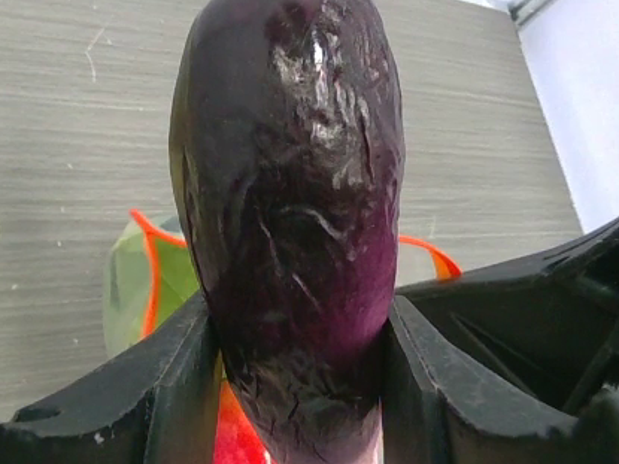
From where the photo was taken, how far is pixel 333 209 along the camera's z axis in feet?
0.322

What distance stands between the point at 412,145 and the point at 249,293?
1.777ft

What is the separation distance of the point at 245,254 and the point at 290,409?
38mm

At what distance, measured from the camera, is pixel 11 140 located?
1.395 feet

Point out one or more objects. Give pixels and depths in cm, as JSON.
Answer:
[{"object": "eggplant", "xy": [288, 166], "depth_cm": 9.4}]

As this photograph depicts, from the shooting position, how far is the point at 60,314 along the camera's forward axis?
0.398 meters

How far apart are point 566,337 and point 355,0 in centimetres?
12.5

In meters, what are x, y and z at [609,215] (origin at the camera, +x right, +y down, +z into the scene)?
(0.377, -0.021, 0.734)

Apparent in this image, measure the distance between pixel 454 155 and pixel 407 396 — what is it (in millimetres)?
592

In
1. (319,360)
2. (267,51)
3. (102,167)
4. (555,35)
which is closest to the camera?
(267,51)

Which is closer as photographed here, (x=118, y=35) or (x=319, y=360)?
(x=319, y=360)

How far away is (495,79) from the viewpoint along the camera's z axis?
737mm

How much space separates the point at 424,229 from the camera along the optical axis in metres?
0.587

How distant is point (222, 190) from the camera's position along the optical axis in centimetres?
9.7

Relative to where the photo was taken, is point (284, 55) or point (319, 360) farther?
point (319, 360)

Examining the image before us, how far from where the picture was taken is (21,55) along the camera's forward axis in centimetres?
45.3

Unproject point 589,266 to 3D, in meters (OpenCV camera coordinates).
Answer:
(0.077, 0.009, 0.161)

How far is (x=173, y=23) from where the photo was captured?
53.3 cm
